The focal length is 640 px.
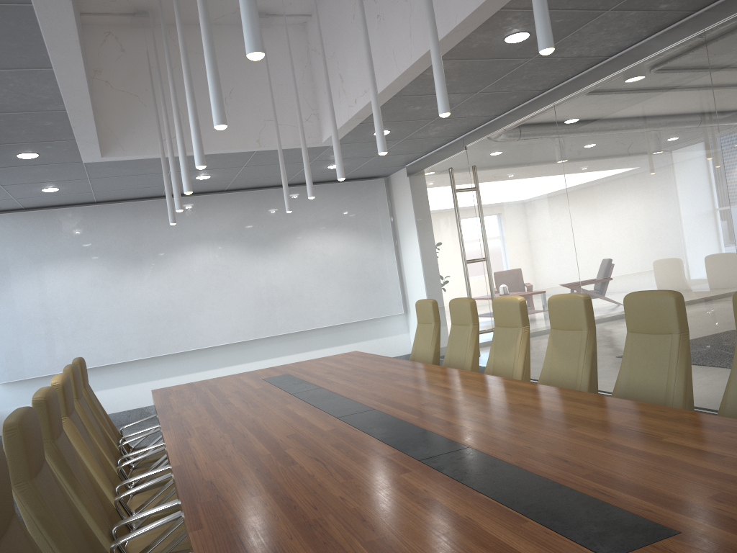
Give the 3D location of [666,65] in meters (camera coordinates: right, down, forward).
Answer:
(2.65, -1.87, 5.67)

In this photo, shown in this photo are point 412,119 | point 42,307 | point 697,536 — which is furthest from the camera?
point 42,307

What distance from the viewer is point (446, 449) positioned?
2975 millimetres

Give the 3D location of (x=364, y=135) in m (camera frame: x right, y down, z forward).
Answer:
(-0.05, -1.78, 8.02)

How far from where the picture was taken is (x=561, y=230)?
7332 millimetres

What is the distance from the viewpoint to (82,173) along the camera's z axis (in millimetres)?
7814

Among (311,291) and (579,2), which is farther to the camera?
(311,291)

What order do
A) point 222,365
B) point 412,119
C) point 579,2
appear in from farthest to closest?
1. point 222,365
2. point 412,119
3. point 579,2

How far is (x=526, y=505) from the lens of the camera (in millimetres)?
2185

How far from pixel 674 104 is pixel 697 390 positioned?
8.51ft

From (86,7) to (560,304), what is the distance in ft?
18.8

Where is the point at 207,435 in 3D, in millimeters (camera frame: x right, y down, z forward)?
(-1019, 1010, 4042)

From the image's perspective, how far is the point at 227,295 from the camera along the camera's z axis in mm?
10509

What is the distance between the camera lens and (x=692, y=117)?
18.0 feet

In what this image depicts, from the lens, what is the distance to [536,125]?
7.48 meters

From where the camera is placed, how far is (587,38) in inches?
218

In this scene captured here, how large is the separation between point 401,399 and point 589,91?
13.6 feet

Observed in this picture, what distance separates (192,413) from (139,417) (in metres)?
5.80

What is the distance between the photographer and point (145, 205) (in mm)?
10127

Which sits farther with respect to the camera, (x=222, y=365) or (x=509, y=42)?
(x=222, y=365)

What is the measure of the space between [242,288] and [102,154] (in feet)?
12.8

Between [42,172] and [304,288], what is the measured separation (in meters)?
4.64

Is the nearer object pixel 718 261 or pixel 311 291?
pixel 718 261
